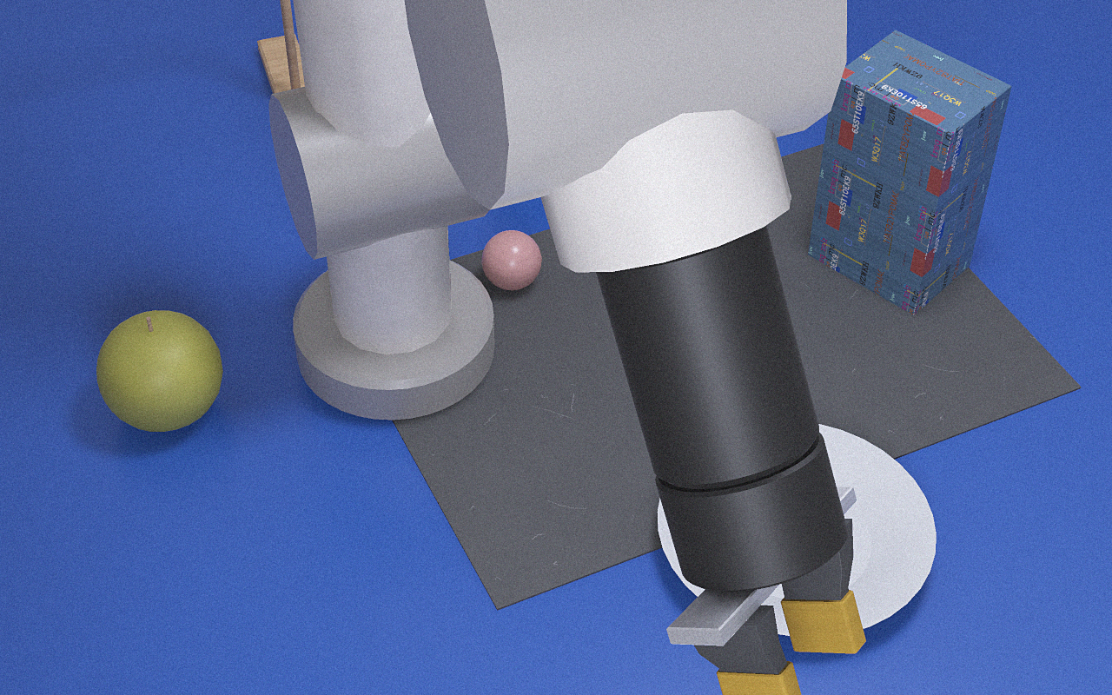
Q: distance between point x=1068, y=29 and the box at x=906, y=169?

Around 15.0 inches

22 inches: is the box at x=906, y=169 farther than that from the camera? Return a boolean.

True

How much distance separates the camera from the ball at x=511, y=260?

Around 45.2 inches

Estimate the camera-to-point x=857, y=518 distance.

Around 40.7 inches

